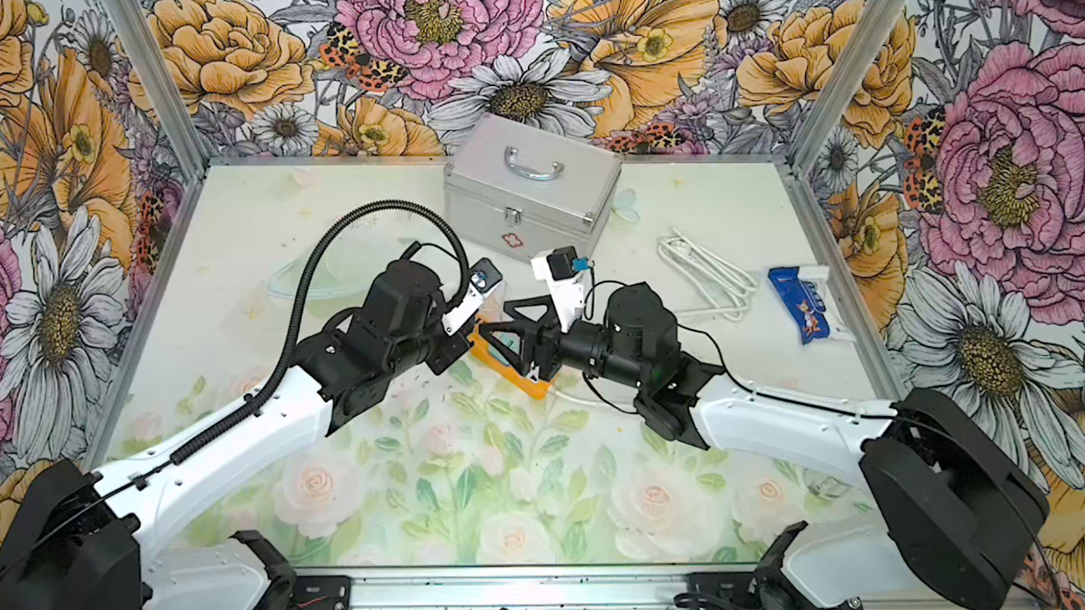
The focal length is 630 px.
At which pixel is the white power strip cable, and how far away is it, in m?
(727, 289), 1.031 m
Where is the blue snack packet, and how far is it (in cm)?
(804, 301), 99.7 cm
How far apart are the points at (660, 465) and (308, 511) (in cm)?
47.6
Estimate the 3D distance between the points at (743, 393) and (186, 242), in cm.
93.6
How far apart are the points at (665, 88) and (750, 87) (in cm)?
15.6
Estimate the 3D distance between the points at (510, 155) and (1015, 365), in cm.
71.7
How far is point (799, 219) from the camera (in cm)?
116.0
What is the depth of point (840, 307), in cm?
104.0
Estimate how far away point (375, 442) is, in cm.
88.6
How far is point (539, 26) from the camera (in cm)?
105.0
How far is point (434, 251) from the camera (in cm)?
66.9
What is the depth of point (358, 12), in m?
1.032
